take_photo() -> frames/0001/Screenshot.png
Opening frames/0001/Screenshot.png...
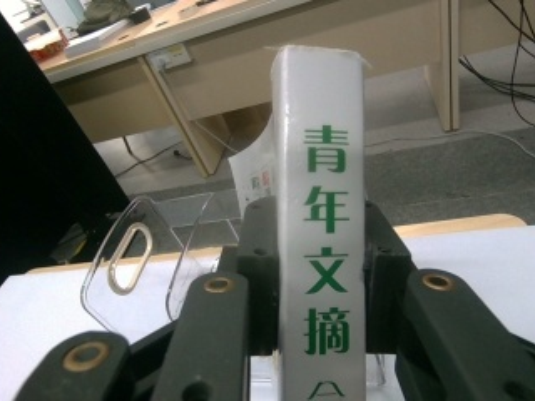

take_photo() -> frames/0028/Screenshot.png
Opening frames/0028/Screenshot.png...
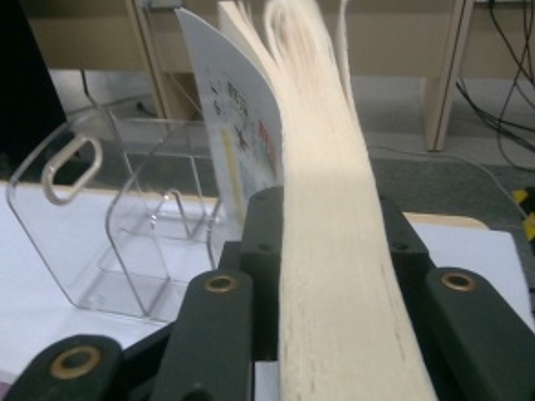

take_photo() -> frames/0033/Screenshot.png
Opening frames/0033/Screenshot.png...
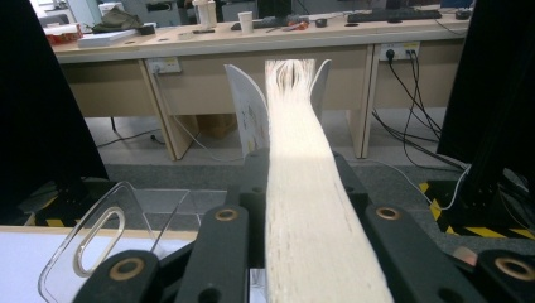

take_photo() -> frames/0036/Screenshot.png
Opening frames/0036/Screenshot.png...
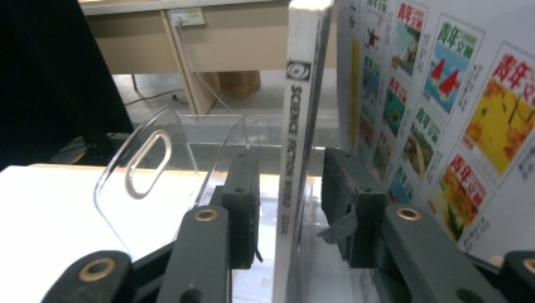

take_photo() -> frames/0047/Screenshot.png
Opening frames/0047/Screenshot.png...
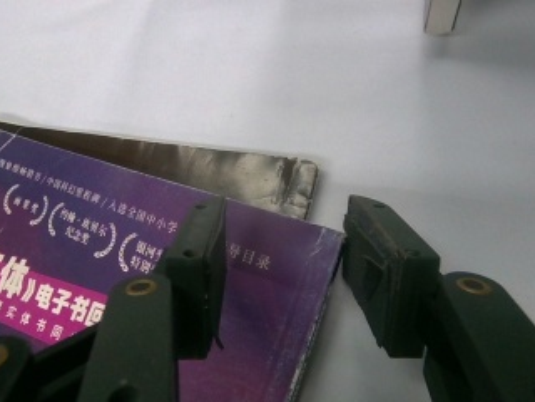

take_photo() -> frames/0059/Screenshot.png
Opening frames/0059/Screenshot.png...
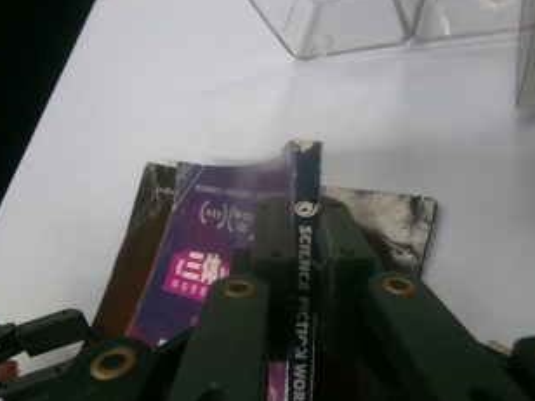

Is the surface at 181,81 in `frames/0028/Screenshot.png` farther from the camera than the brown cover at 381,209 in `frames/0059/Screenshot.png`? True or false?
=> True.
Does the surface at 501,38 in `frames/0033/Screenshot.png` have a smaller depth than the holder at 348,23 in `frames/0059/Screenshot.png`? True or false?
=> False.
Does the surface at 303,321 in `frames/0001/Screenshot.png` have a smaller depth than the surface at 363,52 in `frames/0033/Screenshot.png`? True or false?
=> True.
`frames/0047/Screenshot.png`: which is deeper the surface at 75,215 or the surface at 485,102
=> surface at 75,215
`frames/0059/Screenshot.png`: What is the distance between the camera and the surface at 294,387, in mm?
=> 89
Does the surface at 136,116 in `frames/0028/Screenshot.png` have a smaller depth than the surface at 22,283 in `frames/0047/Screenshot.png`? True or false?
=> False.
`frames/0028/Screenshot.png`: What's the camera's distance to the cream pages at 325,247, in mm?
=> 79
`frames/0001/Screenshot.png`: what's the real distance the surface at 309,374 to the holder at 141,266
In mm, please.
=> 339
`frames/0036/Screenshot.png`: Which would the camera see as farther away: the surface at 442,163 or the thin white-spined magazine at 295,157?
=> surface at 442,163
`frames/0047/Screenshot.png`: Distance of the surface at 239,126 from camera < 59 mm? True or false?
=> False.
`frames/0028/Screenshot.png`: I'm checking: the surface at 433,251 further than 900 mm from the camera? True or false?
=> False.
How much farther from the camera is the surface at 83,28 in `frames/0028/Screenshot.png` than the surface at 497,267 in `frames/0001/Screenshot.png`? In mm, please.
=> 1288
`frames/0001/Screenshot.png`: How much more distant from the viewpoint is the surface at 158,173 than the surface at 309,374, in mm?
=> 2090
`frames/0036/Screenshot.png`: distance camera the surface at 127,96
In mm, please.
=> 2225
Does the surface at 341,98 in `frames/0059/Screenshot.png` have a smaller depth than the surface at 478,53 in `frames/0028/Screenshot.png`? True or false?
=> True.
